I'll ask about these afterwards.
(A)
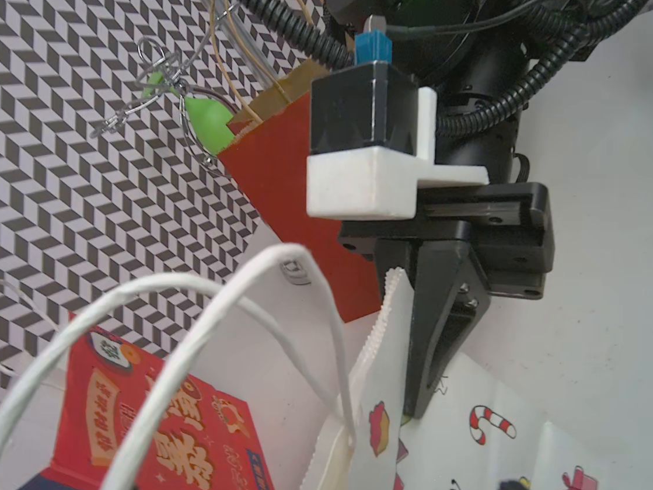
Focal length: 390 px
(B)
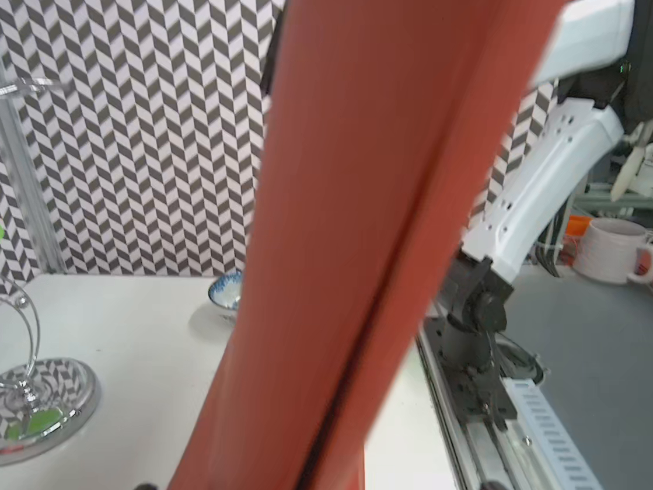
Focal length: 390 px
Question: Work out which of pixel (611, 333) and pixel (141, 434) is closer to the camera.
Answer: pixel (141, 434)

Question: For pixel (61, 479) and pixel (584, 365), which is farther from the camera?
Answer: pixel (584, 365)

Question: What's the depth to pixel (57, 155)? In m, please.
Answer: 0.70 metres

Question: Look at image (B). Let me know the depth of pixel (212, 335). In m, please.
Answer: 0.57 metres

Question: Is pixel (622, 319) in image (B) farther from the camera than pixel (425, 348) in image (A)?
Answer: yes

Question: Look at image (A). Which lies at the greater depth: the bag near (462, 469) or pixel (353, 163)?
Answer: the bag near (462, 469)

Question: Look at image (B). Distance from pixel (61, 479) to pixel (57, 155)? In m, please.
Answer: 0.55 metres

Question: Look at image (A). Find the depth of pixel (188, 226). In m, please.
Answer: 0.72 metres

